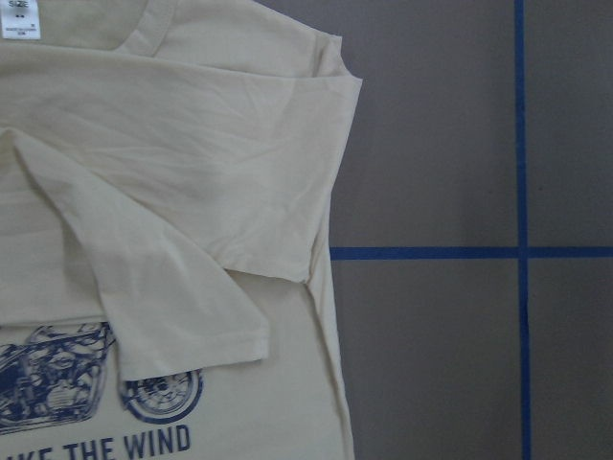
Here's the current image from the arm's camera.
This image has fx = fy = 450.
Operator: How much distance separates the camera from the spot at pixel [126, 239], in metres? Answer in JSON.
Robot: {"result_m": 0.272}
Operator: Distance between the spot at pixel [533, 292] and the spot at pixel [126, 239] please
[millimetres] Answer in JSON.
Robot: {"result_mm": 315}
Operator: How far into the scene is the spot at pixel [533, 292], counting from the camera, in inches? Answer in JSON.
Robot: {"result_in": 14.5}
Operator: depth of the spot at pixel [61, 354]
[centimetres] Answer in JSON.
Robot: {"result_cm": 26.3}
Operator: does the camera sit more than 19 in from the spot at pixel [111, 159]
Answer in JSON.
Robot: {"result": false}
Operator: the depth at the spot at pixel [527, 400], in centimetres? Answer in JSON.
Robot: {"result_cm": 36.2}
